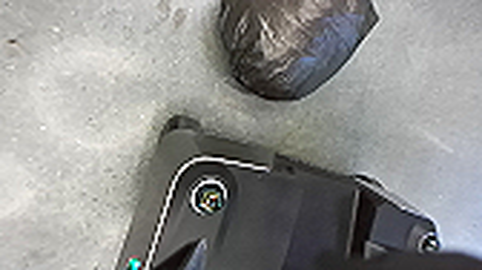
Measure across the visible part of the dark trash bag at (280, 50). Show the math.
Actual size ≈ 26.4 cm
Endpoints: (228, 50), (354, 50)
Size in pixels = 354 - 228 = 126 px
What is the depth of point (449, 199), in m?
1.155
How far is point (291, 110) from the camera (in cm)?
74.5
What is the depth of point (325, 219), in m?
0.539
